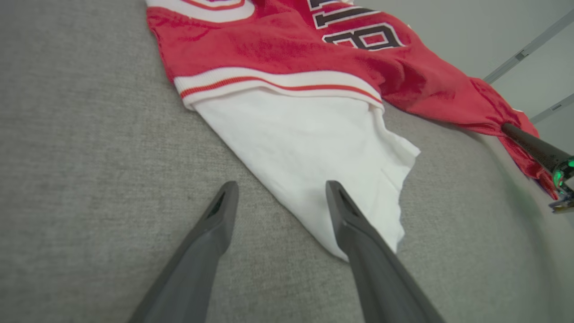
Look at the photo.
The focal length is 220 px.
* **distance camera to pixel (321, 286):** 11 cm
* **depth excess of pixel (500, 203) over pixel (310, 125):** 11 cm
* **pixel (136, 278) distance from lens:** 7 cm
